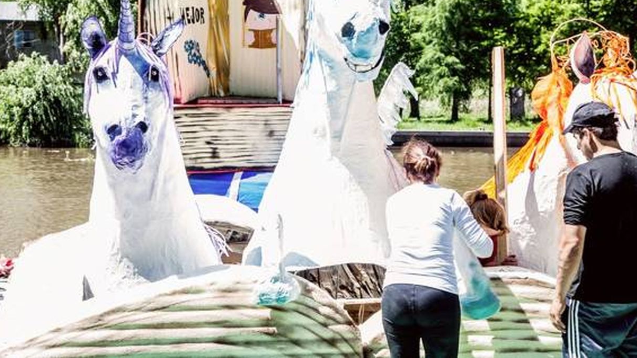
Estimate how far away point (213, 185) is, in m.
5.148
